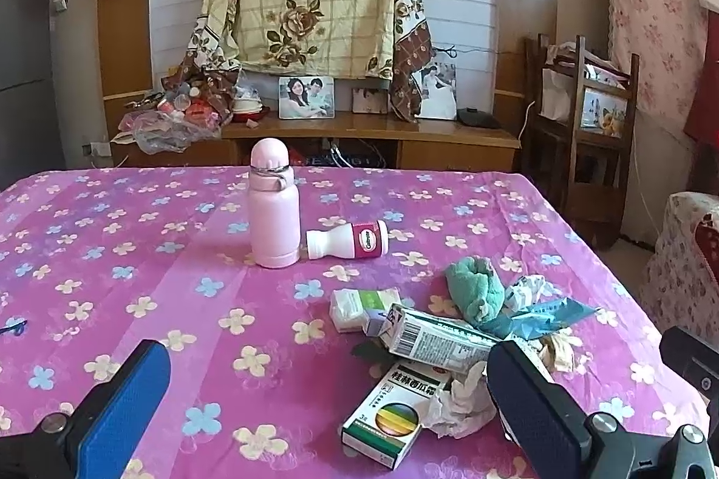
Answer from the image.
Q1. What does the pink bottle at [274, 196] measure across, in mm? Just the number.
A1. 64

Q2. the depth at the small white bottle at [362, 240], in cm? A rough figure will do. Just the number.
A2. 50

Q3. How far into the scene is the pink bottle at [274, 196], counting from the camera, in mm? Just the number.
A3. 454

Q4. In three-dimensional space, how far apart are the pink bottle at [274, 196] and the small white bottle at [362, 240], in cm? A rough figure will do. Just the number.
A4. 13

